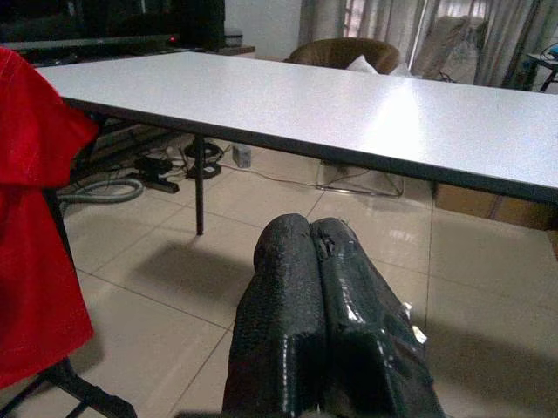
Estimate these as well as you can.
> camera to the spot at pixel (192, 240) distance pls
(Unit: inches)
52.2in.
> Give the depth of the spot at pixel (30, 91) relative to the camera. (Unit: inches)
20.1in.
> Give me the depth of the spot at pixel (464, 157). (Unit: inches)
17.0in.
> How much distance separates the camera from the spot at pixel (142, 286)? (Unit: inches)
43.9in.
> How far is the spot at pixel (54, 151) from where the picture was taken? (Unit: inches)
22.2in.
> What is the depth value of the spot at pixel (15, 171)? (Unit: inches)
20.6in.
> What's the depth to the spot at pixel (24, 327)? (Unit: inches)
24.4in.
